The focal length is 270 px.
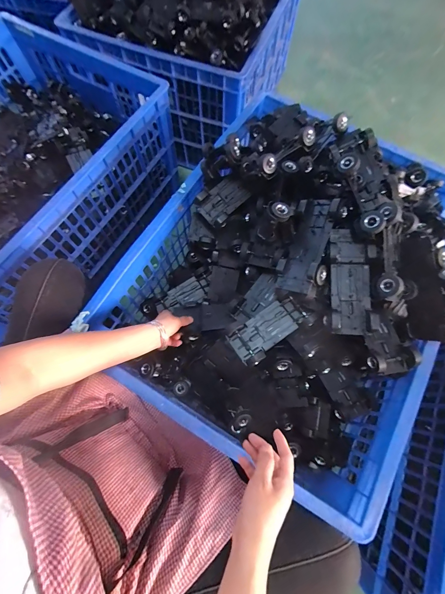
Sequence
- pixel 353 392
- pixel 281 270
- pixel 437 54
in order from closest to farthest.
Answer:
pixel 281 270 → pixel 353 392 → pixel 437 54

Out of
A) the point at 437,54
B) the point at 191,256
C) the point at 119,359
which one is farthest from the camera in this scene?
the point at 437,54

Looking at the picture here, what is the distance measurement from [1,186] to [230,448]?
1.029 meters

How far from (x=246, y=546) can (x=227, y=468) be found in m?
0.198

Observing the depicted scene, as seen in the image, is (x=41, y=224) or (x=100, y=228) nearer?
(x=41, y=224)

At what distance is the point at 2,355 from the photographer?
1.096ft

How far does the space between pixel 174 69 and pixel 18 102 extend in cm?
50.9

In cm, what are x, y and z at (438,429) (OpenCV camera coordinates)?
(44.9, 27.6, 55.5)

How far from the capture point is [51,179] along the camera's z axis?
0.779 metres

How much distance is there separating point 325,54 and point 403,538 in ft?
5.968

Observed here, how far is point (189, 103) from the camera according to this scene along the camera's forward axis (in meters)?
0.890

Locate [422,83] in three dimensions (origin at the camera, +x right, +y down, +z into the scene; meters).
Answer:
(1.004, -1.067, 1.337)

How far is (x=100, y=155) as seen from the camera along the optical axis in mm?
637

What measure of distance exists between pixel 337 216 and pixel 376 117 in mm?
1126

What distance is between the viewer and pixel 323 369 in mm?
563

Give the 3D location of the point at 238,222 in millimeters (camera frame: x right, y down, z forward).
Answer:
(37, -174, 624)

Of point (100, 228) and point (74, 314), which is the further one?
point (100, 228)

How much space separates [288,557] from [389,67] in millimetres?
2043

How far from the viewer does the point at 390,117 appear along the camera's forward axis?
4.124 ft

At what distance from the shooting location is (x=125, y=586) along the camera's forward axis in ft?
1.138

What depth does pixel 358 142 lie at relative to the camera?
1.891 ft

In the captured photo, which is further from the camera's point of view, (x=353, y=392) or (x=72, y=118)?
(x=72, y=118)

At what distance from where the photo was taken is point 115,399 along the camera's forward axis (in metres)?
0.542
